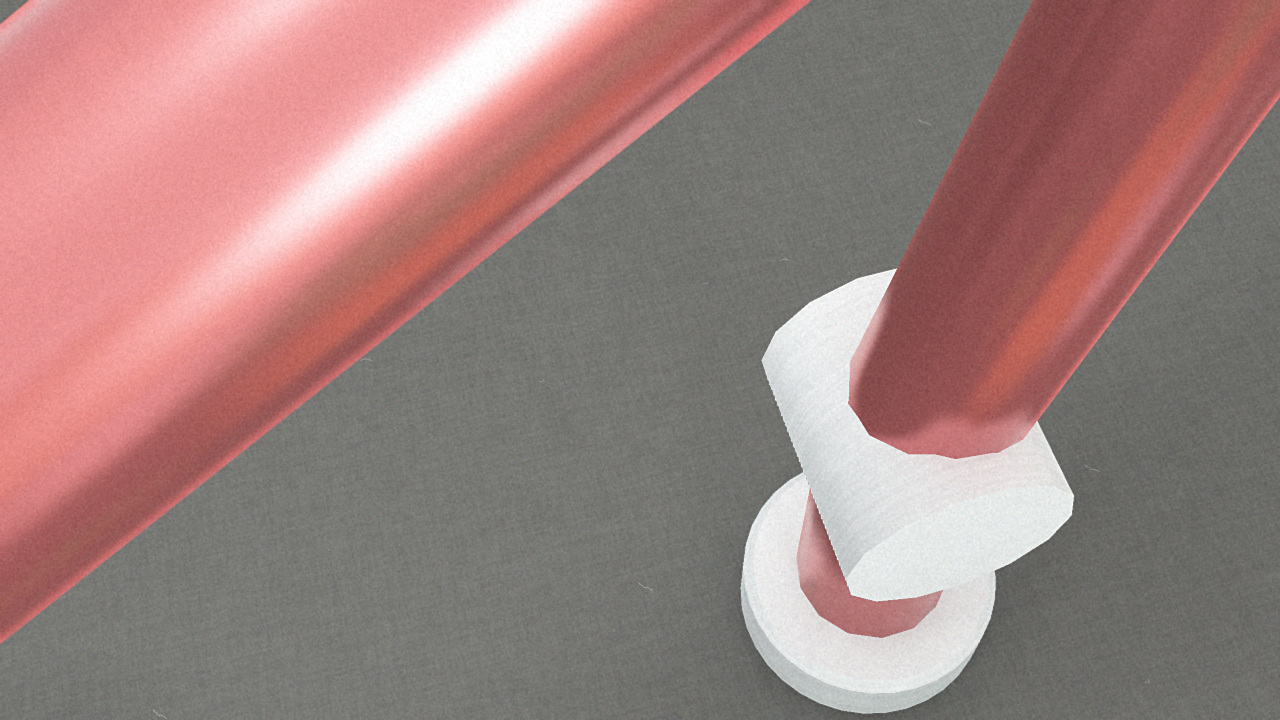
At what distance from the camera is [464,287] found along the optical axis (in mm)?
720

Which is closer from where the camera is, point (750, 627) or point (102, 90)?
point (102, 90)

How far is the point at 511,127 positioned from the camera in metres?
0.17

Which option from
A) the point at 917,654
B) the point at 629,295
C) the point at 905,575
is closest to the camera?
the point at 905,575

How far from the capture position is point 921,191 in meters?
0.75

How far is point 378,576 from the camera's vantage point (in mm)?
642

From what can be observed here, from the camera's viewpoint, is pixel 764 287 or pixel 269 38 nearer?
pixel 269 38

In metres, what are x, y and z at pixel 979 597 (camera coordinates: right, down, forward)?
(0.140, 0.098, 0.596)

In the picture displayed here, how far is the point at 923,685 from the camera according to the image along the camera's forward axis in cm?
58.2

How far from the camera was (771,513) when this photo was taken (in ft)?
2.02

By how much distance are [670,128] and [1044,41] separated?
1.451ft

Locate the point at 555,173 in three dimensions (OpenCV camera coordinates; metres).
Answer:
(-0.011, -0.024, 0.183)

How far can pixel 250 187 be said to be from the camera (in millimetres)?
165

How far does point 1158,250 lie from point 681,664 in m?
0.31

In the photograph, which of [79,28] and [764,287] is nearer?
[79,28]

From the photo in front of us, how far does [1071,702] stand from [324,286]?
51.0cm

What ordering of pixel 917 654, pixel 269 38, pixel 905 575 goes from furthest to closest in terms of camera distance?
pixel 917 654
pixel 905 575
pixel 269 38

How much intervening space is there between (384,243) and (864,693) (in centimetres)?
45.0

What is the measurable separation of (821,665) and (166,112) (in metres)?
0.46

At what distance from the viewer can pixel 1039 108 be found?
345mm

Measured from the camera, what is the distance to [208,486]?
66.6 centimetres

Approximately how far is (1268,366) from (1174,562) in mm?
118

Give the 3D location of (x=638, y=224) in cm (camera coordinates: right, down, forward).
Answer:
(-0.1, -6.9, 73.8)
